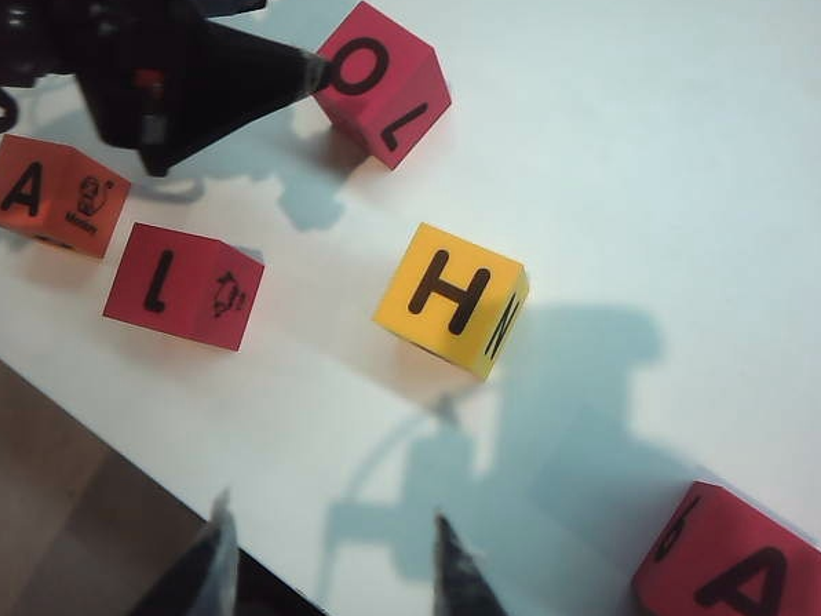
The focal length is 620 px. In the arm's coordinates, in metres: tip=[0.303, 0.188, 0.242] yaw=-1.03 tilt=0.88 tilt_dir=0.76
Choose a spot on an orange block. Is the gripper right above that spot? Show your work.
Orange block: at (46, 190)
Going straight down, the gripper lands at: (493, 500)
Error right in the picture ≈ -0.229 m
Error up in the picture ≈ 0.155 m
Picture right, in the arm's axes = (cos(yaw), sin(yaw)) = (cos(-1.03), sin(-1.03)) = (0.515, -0.857)
Picture up, in the arm's axes = (-sin(yaw), cos(yaw)) = (0.857, 0.515)
Move = error right · picture right + error up · picture up = -0.229 · (0.515, -0.857) + 0.155 · (0.857, 0.515) = (0.015, 0.276) m
New position = tip + move = (0.303, 0.188) + (0.015, 0.276) = (0.318, 0.464) m
Distance to move = √(0.015² + 0.276²) = 0.276 m
Lined up (within 0.02 m)? 0.276 ≥ 0.02, so no
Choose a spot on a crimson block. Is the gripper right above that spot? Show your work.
Crimson block: at (183, 284)
Going straight down, the gripper lands at: (493, 500)
Error right in the picture ≈ -0.140 m
Error up in the picture ≈ 0.097 m
Picture right, in the arm's axes = (cos(yaw), sin(yaw)) = (cos(-1.03), sin(-1.03)) = (0.515, -0.857)
Picture up, in the arm's axes = (-sin(yaw), cos(yaw)) = (0.857, 0.515)
Move = error right · picture right + error up · picture up = -0.140 · (0.515, -0.857) + 0.097 · (0.857, 0.515) = (0.011, 0.170) m
New position = tip + move = (0.303, 0.188) + (0.011, 0.170) = (0.314, 0.358) m
Distance to move = √(0.011² + 0.170²) = 0.170 m
Lined up (within 0.02 m)? 0.170 ≥ 0.02, so no
